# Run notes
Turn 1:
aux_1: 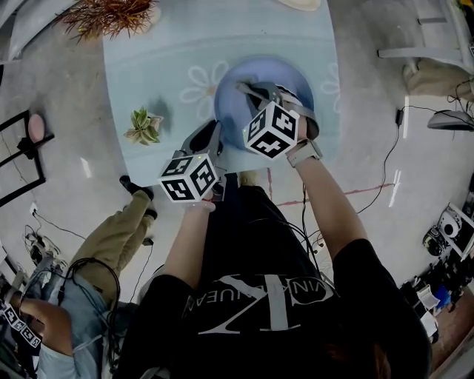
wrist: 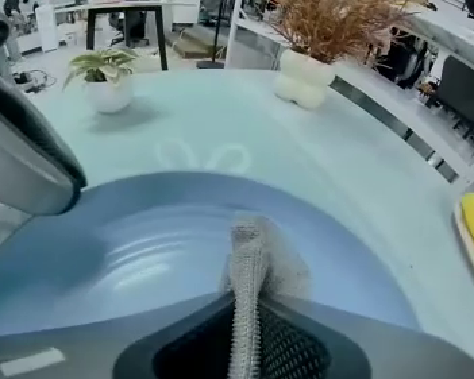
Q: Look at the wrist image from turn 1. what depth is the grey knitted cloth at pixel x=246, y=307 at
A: 9.3 cm.
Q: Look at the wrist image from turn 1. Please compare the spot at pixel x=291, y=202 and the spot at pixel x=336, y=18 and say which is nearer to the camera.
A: The spot at pixel x=291, y=202.
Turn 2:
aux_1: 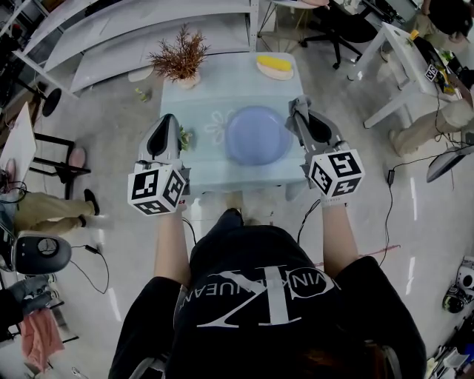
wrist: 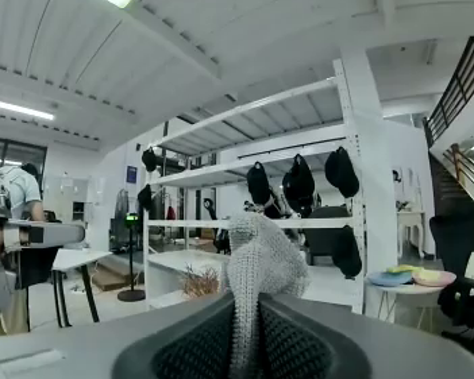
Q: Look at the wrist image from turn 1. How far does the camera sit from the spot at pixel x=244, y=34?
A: 194.7 cm.
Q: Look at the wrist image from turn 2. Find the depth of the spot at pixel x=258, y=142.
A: 214.4 cm.
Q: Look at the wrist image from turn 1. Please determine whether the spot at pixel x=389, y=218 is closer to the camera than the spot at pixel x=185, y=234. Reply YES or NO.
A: NO.
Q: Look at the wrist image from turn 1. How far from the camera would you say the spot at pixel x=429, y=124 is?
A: 64.9 cm.
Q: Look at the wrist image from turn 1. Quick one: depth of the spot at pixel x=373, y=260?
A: 11.2 cm.
